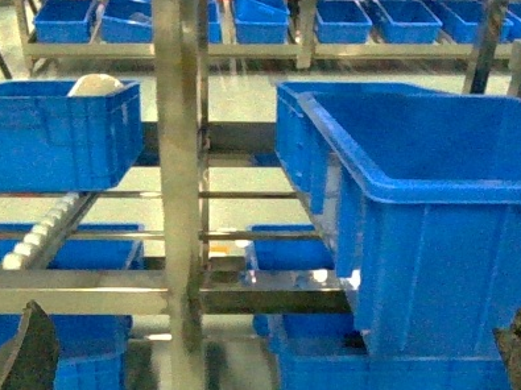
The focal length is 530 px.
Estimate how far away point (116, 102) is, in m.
0.948
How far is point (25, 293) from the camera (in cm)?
62.4
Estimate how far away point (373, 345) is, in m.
0.478
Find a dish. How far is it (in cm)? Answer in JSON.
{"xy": [95, 84], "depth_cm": 117.9}
